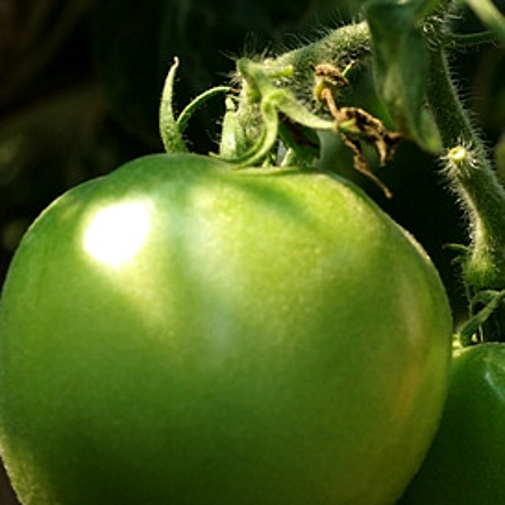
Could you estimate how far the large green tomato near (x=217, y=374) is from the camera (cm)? approximately 35.5 centimeters
